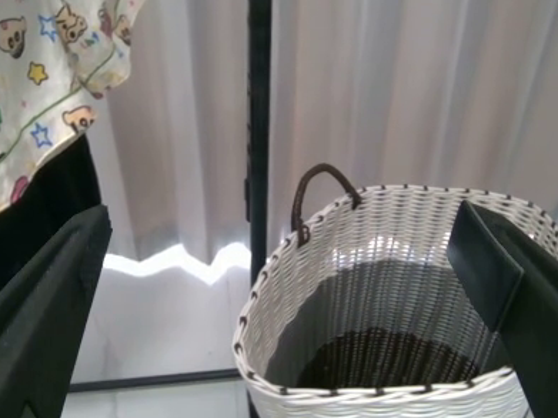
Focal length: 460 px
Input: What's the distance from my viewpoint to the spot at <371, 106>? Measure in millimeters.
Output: 1158 millimeters
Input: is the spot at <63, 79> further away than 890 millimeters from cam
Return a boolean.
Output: false
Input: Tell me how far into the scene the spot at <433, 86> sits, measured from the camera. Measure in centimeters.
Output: 115.8 centimeters
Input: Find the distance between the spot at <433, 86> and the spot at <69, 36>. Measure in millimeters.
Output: 900 millimeters
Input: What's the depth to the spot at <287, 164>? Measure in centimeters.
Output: 121.3 centimeters
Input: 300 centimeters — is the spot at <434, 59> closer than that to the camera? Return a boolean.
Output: true
